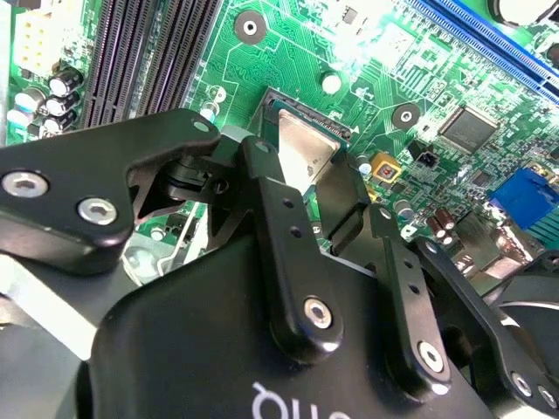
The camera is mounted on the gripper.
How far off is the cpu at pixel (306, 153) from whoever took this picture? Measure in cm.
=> 15.4 centimetres
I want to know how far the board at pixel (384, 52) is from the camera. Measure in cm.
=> 13.5 centimetres
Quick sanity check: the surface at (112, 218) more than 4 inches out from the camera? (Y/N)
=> N
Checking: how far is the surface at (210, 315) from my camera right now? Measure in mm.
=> 64 millimetres
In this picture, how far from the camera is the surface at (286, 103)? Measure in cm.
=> 14.4 centimetres
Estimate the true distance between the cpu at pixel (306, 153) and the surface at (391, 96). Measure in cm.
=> 4.3 centimetres
